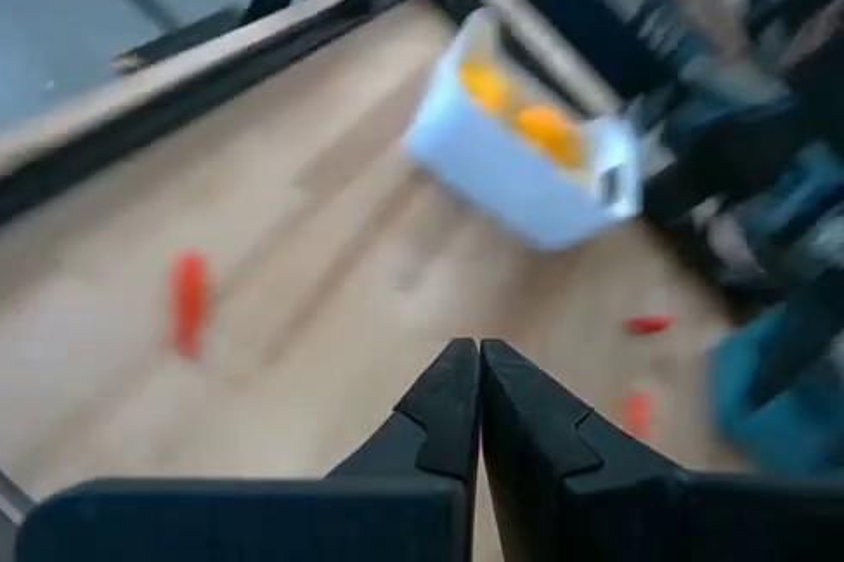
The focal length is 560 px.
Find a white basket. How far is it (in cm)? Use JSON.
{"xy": [557, 207], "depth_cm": 46.6}
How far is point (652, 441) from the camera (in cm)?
48.1
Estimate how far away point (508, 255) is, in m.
0.484
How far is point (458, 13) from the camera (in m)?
0.609
